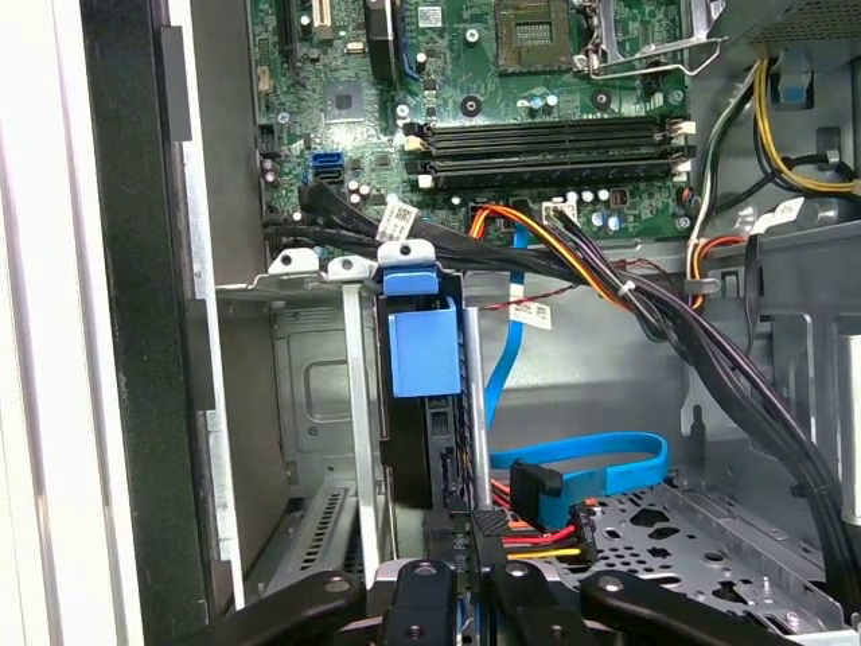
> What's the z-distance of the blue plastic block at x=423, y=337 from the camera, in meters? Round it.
0.16 meters
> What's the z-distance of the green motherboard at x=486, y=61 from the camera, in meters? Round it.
0.30 meters
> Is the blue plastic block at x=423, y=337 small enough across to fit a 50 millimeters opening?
yes
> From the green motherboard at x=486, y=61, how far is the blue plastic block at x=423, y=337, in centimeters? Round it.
21 centimeters
